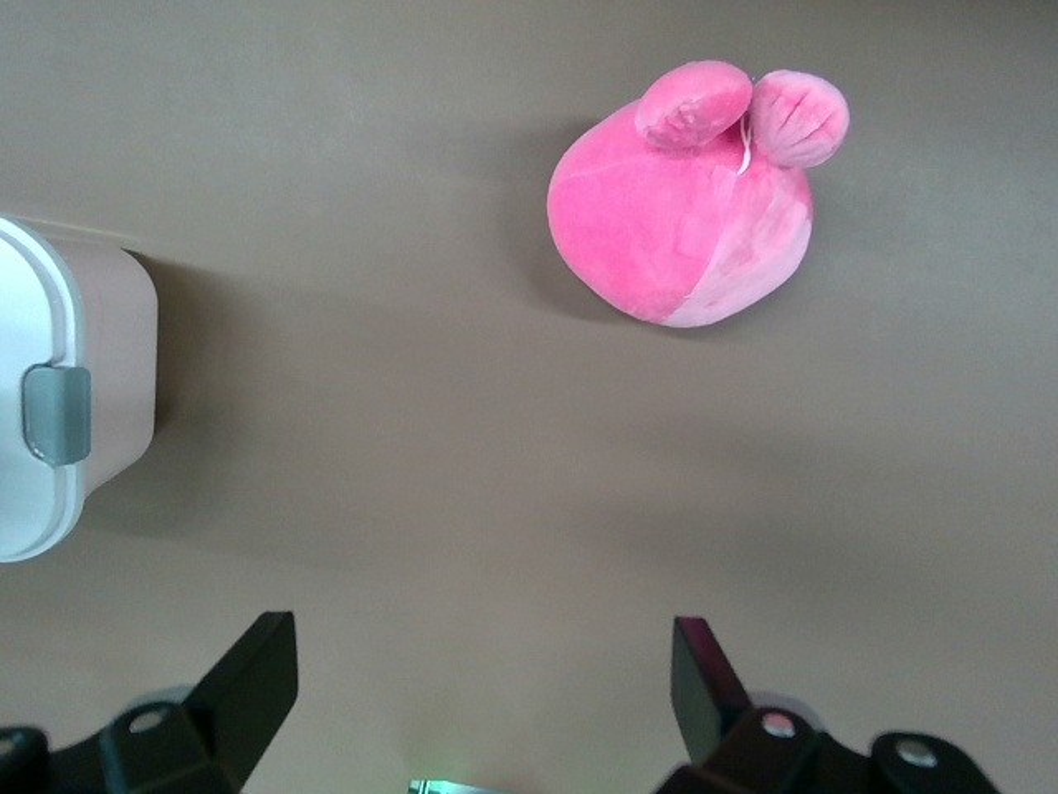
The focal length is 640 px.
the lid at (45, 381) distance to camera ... 40.8cm
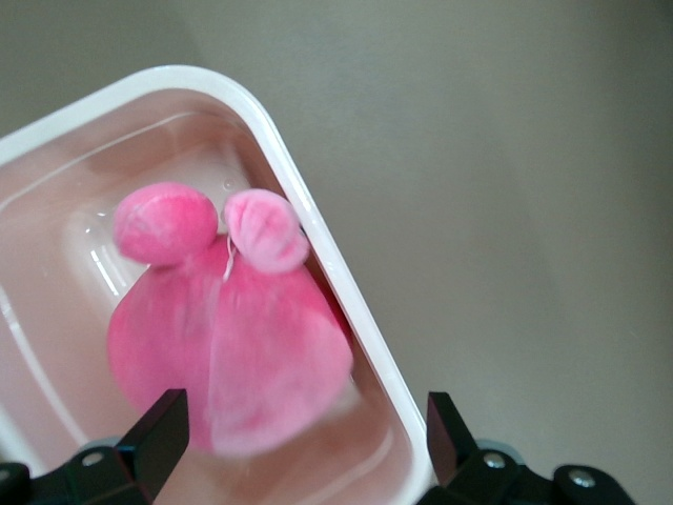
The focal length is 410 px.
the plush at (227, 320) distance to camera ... 23.2cm
